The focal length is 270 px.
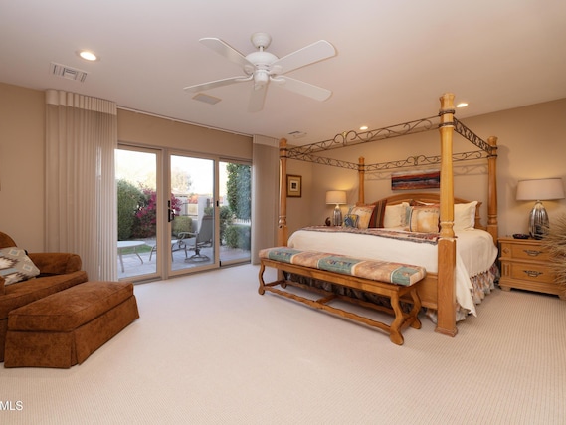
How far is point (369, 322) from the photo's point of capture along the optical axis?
2.40m

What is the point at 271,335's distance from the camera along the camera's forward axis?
2.37 meters

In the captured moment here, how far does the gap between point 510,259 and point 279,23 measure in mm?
3829

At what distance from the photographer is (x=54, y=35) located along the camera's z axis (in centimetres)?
202

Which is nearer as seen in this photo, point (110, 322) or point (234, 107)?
point (110, 322)

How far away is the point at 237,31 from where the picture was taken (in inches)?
79.9

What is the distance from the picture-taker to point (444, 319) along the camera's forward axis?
2433 millimetres

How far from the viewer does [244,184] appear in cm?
519

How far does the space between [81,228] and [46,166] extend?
785mm

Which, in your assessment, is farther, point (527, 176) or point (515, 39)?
point (527, 176)

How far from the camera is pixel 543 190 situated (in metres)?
3.38

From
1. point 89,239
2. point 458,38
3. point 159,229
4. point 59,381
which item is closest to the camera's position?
point 59,381

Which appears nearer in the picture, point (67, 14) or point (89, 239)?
point (67, 14)

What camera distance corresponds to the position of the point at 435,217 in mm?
3704

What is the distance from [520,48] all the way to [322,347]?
2.92 meters

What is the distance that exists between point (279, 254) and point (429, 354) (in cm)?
171

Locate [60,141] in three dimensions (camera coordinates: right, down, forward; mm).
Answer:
(-2576, -814, 3035)

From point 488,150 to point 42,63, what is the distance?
5191 millimetres

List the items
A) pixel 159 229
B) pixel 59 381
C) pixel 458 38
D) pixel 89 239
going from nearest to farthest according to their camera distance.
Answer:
pixel 59 381, pixel 458 38, pixel 89 239, pixel 159 229

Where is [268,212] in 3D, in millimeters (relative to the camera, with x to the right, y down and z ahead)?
(-303, 2, 5253)

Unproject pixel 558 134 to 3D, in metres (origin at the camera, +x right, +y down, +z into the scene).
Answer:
(3.39, -0.96, 3.55)

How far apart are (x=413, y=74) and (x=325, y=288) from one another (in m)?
2.50

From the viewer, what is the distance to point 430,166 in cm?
457
